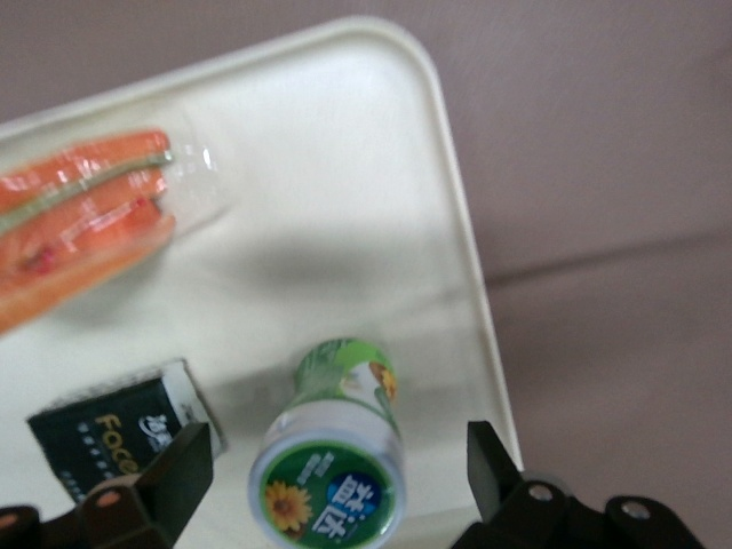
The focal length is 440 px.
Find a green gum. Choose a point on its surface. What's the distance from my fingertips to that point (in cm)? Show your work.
Where the fingertips would meet: pixel (343, 426), depth ≈ 15.5 cm
Green gum: pixel (331, 480), depth ≈ 14.4 cm
Ahead = object depth - fingertip depth = 14.4 - 15.5 = -1.1 cm
Right of the fingertips ≈ -0.3 cm
Down from the fingertips ≈ 1.4 cm
Straight-line distance = √(ahead² + right² + down²) = √((-1.1)² + (-0.3)² + 1.4²) = 1.8 cm
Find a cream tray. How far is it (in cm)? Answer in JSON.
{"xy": [342, 170], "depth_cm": 20.1}
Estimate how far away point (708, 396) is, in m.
0.226
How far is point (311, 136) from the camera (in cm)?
19.8
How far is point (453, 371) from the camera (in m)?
0.223
